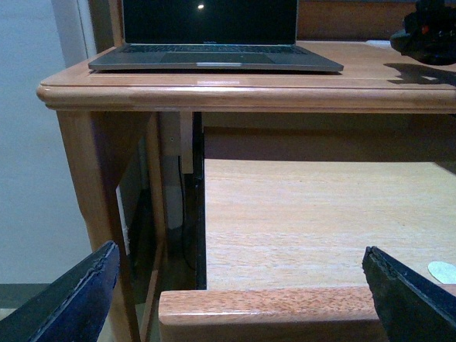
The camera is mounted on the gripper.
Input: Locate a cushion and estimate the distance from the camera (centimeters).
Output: No cushion in view
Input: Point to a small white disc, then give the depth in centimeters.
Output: column 446, row 271, 20 centimetres
